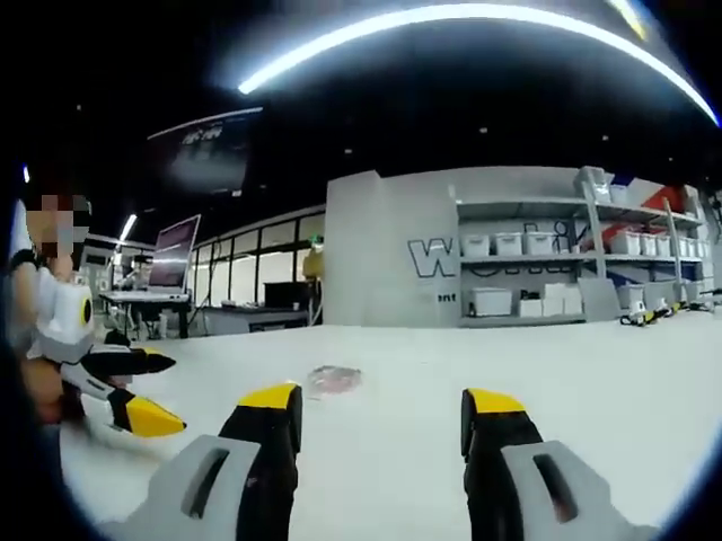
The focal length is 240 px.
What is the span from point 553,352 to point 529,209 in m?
2.327

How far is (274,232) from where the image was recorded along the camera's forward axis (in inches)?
170.95

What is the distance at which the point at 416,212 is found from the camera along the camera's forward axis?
2894 mm

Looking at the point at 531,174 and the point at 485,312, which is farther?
the point at 531,174

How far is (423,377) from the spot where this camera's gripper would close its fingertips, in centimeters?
28.6

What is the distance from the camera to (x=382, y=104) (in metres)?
2.009

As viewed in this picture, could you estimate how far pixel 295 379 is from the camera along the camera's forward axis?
359 millimetres

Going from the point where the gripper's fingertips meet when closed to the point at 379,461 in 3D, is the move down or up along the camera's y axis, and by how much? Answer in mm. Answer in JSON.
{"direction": "down", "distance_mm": 93}

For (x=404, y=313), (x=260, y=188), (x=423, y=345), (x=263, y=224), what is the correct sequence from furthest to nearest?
(x=263, y=224), (x=260, y=188), (x=404, y=313), (x=423, y=345)

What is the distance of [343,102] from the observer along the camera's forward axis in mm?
1949

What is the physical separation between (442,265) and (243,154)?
8.137ft

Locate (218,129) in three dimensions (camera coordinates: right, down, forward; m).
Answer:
(-0.530, -0.514, 0.555)

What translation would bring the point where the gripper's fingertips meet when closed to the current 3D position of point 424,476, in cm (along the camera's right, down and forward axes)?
(2.6, 9.1, 0.2)

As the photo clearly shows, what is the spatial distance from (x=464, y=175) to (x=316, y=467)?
3.249 meters

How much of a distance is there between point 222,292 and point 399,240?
4061mm

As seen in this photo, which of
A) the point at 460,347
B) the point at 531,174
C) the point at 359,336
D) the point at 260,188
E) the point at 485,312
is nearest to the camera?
the point at 460,347

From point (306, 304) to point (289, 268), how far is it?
1536mm

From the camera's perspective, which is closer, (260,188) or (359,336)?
(359,336)

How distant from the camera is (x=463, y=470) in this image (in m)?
0.129

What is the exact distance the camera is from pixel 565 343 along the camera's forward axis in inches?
18.95

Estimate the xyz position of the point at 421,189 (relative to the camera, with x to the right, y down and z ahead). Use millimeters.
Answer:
(612, -1174, 2907)

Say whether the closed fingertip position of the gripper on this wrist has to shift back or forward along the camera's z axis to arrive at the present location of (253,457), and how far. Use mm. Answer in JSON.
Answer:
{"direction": "back", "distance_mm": 79}

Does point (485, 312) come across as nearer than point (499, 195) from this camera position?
Yes

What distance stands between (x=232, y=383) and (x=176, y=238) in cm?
60.2

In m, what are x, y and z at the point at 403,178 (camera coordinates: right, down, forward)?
(0.392, -1.372, 3.002)

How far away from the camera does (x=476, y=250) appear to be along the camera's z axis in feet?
7.154

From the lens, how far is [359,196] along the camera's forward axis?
3053 mm
